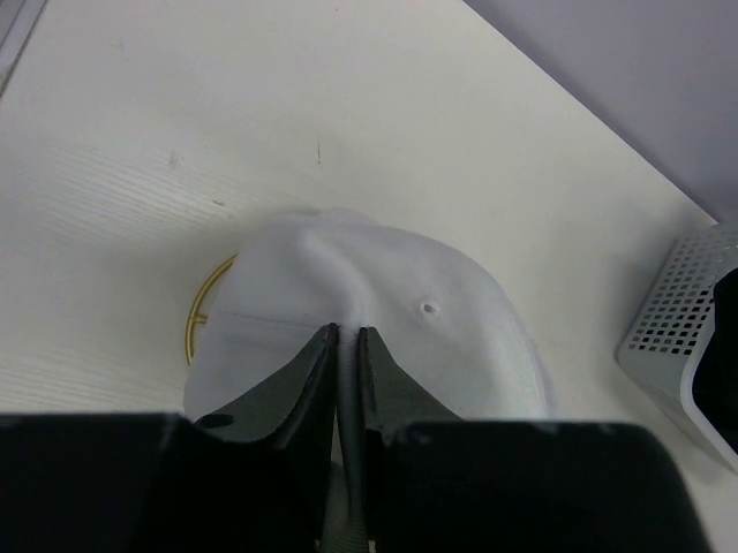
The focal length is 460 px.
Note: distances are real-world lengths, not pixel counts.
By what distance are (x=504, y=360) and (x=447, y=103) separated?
322 mm

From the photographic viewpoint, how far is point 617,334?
0.536 meters

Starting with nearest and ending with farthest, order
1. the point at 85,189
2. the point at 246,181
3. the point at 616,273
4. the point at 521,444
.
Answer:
the point at 521,444 < the point at 85,189 < the point at 246,181 < the point at 616,273

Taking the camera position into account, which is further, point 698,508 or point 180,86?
point 698,508

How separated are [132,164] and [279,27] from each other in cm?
14.8

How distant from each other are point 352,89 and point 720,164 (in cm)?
43.2

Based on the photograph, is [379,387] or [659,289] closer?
[379,387]

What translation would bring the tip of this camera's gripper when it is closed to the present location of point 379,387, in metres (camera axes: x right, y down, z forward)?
(0.008, 0.004, -0.058)

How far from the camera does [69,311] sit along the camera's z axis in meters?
0.294

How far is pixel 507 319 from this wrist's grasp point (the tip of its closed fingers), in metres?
0.053

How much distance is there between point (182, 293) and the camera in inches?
12.70

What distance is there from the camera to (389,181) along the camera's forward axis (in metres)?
0.386

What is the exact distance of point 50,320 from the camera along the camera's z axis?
289 mm

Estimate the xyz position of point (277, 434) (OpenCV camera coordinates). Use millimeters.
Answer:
(-13, 22, 64)

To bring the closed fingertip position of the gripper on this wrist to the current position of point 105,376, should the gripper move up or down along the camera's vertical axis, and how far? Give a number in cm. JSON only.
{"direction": "down", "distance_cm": 4.7}

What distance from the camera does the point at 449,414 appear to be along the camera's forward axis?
78 millimetres

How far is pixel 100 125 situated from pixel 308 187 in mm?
145

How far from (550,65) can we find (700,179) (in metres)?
0.251

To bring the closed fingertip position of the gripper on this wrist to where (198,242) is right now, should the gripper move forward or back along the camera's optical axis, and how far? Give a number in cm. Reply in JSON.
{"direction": "forward", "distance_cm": 17.5}

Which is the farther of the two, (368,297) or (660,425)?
(660,425)

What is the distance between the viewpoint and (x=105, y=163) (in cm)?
29.5

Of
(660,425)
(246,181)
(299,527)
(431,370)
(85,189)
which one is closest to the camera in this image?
(299,527)

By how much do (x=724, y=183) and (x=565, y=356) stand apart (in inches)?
11.33

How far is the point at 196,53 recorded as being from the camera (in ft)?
1.025

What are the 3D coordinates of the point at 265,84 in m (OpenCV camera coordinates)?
(-0.075, -0.146, 0.335)

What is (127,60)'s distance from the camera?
0.969 feet

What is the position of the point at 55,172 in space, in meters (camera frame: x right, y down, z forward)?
(-0.197, -0.069, 0.284)
